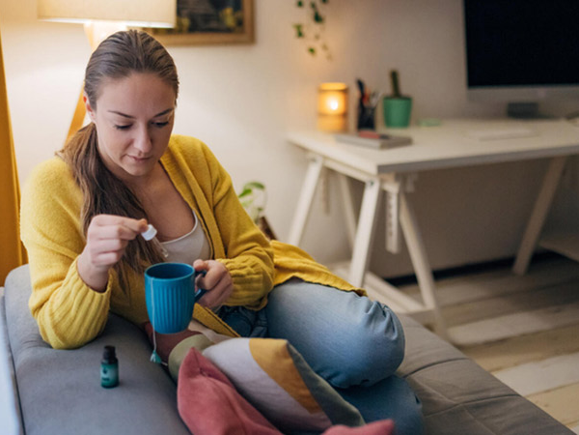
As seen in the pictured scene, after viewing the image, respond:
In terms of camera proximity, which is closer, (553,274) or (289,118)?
(289,118)

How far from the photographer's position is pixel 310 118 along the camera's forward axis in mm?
2366

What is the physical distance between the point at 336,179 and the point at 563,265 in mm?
1199

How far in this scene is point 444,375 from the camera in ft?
4.43

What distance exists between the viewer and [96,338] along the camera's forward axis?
1128 millimetres

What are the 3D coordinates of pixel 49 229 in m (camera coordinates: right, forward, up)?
(-0.41, 1.10, -0.02)

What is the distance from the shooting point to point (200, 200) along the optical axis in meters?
1.32

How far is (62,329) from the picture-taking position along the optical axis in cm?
107

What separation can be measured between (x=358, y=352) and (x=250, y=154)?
4.16ft

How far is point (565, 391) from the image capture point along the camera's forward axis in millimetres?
1887

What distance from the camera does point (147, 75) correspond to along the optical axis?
1071mm

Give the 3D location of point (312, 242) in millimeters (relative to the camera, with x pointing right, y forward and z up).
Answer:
(89, 2530, -97)

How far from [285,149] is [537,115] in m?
1.09

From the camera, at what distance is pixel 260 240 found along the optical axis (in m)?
1.39

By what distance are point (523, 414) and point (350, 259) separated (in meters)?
1.40

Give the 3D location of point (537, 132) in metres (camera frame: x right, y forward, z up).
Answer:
(0.88, 2.27, 0.30)

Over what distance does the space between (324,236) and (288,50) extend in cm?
73

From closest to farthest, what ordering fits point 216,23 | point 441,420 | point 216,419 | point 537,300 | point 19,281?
point 216,419, point 441,420, point 19,281, point 216,23, point 537,300

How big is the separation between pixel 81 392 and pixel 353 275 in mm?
1232

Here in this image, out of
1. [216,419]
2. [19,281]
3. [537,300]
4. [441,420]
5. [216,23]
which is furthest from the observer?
[537,300]

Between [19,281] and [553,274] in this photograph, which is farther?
[553,274]

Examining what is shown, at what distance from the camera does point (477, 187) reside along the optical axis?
2.74 m

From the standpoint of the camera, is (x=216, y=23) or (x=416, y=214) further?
(x=416, y=214)
